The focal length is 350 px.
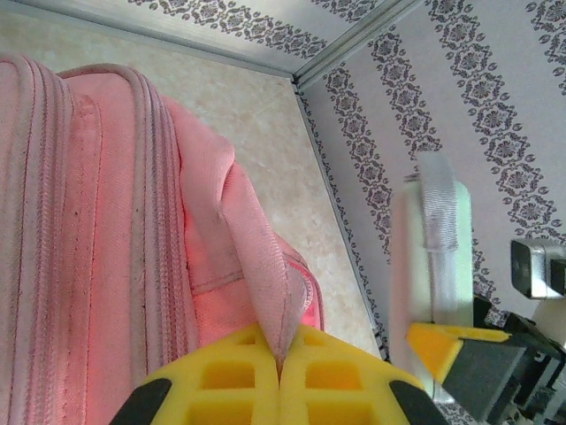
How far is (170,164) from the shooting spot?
119 millimetres

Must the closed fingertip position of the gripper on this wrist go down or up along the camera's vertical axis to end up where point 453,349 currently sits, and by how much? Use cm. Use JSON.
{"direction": "down", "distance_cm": 5.3}

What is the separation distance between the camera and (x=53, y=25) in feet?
1.541

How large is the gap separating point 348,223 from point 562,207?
0.420 m

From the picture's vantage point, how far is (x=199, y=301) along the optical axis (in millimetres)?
111

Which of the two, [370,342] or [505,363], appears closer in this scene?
[505,363]

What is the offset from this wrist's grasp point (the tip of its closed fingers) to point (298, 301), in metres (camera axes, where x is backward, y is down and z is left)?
(0.013, -0.014, -0.004)

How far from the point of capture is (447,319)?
24.9cm

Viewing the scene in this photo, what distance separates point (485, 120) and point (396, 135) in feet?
0.574

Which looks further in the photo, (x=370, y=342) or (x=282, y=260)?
(x=370, y=342)

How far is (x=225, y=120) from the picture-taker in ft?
2.107

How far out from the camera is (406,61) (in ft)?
2.392

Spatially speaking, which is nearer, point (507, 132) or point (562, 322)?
point (562, 322)

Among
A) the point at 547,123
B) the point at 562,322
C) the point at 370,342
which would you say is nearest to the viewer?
the point at 562,322

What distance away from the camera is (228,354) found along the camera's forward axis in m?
0.074

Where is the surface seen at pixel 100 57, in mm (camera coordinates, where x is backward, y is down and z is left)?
(-503, -231, 258)

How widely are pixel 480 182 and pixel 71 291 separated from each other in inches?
28.39

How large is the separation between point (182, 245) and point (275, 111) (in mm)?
684

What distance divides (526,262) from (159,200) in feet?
0.888

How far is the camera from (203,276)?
0.112m

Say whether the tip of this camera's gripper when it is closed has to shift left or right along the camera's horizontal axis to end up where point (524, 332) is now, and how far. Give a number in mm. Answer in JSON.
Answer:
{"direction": "right", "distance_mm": 180}

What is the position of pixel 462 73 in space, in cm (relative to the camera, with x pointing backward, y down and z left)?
(-66.0, -27.2, -35.4)

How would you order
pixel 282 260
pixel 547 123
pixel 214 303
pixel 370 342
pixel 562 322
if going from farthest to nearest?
1. pixel 370 342
2. pixel 547 123
3. pixel 562 322
4. pixel 214 303
5. pixel 282 260

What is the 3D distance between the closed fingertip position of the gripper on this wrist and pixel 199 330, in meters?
0.030

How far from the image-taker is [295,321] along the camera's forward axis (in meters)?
0.079

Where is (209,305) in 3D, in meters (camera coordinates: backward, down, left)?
(-0.110, 0.028, 0.021)
